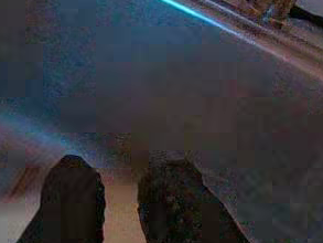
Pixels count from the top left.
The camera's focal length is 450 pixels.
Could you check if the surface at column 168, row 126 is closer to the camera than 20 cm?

no

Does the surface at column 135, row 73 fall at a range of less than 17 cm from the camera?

no

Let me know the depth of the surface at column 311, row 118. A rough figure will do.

33 cm

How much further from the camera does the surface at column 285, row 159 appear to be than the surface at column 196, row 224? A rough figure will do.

27 cm

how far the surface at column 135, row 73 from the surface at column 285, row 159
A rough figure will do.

13 cm

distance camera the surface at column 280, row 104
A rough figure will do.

33 cm

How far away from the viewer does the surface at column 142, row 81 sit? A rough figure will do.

34 cm

